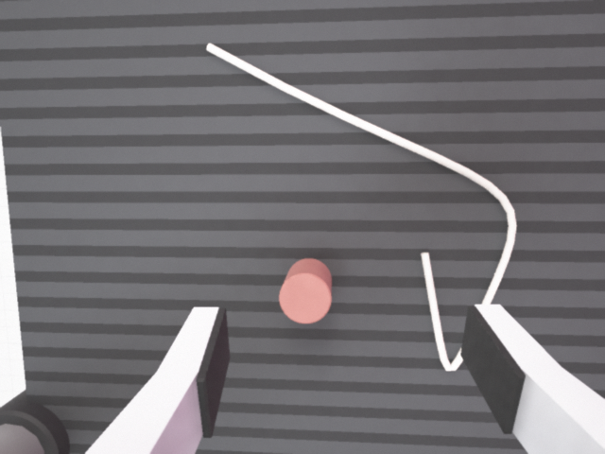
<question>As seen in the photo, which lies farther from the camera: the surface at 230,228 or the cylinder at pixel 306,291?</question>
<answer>surface at 230,228</answer>
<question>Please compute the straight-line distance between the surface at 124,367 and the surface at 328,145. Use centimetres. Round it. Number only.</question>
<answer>29</answer>
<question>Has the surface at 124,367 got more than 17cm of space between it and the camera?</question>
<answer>yes</answer>
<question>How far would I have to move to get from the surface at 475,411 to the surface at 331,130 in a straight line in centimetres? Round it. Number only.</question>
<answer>29</answer>
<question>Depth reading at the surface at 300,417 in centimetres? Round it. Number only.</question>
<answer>40</answer>
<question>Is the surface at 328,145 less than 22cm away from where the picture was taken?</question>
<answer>no</answer>
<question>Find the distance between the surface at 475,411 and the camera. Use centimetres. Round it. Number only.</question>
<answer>39</answer>
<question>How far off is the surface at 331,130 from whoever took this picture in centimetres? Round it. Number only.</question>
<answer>36</answer>
